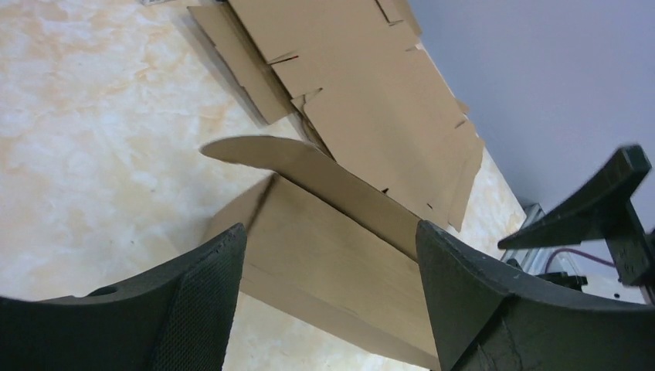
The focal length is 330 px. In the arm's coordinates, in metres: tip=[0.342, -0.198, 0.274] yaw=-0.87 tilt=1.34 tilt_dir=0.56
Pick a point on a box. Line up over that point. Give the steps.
Box: pixel (330, 267)
Spot straight below the gripper: (270, 260)
Offset right in the picture ~ 0.044 m
Offset up in the picture ~ -0.001 m
Picture right, in the arm's axes = (cos(yaw), sin(yaw)) = (cos(-0.87), sin(-0.87)) = (0.645, -0.764)
Picture up, in the arm's axes = (-sin(yaw), cos(yaw)) = (0.764, 0.645)
Move = offset right * picture right + offset up * picture up = 0.044 * (0.645, -0.764) + (-0.001) * (0.764, 0.645) = (0.028, -0.034) m
New position = tip + move = (0.342, -0.198) + (0.028, -0.034) = (0.370, -0.232) m
Length of the move = sqrt(0.028**2 + (-0.034)**2) = 0.044 m
Lined up to begin with (within 0.02 m)? 0.044 >= 0.02, so no
